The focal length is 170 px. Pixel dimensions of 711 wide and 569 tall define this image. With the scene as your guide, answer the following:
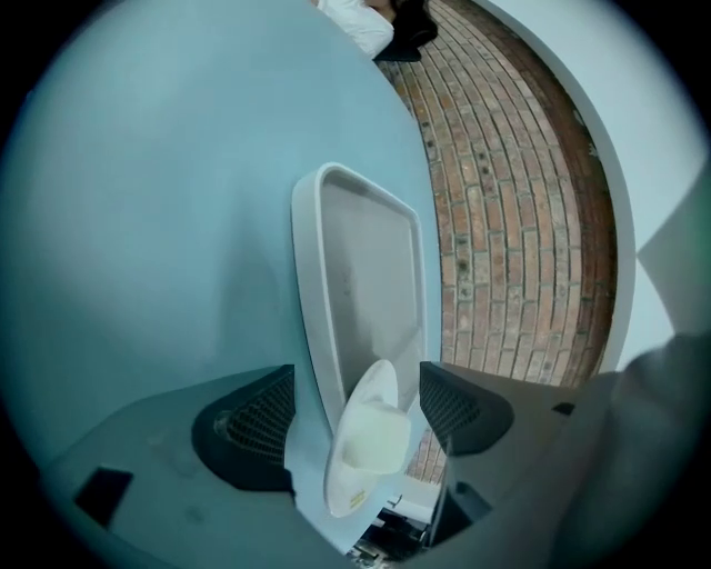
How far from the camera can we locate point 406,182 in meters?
0.33

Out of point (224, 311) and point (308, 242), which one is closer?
point (224, 311)

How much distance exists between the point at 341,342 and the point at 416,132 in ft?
2.40

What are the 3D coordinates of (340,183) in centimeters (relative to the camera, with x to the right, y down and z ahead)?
(-1.5, -8.7, 13.4)

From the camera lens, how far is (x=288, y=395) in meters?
0.08

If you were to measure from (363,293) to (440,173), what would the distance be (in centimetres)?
65.1

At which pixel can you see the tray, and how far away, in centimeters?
(367, 256), 17.7 centimeters

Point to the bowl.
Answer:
(371, 439)

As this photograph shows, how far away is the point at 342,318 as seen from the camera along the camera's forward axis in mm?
147

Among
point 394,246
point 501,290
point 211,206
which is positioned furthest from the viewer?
point 501,290

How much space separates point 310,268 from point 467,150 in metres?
0.75

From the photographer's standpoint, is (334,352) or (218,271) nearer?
(218,271)

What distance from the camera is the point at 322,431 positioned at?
5.19 inches

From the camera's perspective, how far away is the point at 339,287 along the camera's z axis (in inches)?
5.71

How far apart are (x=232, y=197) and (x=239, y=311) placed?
0.232ft

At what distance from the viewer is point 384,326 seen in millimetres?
206

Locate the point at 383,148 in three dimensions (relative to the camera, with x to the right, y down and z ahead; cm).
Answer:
(4.6, -23.8, 24.6)

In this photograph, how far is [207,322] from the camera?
0.239ft

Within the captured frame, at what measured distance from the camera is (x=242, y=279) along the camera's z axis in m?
0.09
